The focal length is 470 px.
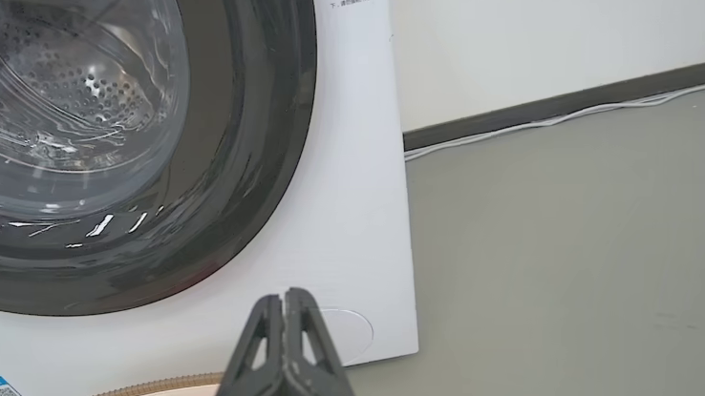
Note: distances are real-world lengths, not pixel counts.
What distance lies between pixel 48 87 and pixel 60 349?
0.319 metres

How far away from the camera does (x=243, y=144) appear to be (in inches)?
15.11

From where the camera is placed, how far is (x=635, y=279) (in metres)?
0.659

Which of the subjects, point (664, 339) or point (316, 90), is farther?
point (664, 339)

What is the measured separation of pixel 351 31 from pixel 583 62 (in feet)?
2.340

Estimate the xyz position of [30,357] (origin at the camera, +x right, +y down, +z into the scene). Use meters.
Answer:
(-0.389, 0.194, 0.504)

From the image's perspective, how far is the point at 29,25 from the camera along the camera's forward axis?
35.1 centimetres

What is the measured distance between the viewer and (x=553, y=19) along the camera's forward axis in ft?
2.879

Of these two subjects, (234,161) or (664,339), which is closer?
(234,161)

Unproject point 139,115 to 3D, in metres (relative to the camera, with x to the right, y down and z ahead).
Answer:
(-0.187, -0.073, 0.396)

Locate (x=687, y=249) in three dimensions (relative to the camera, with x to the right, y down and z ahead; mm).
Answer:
(439, 70, 684)

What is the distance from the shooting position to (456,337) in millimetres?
629

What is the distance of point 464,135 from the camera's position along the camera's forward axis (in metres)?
0.981

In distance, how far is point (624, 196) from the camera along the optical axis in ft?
2.568

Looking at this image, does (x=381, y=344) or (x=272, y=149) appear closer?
(x=272, y=149)

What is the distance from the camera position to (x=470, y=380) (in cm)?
57.9

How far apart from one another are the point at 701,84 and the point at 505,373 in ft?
2.483

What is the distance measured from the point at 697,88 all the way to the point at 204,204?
3.233 ft

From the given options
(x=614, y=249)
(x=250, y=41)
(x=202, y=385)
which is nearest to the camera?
(x=250, y=41)

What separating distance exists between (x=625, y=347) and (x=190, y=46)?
575 millimetres

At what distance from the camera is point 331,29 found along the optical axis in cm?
36.4

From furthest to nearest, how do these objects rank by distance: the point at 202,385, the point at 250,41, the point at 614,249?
1. the point at 614,249
2. the point at 202,385
3. the point at 250,41

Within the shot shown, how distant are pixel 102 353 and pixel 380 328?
0.340m
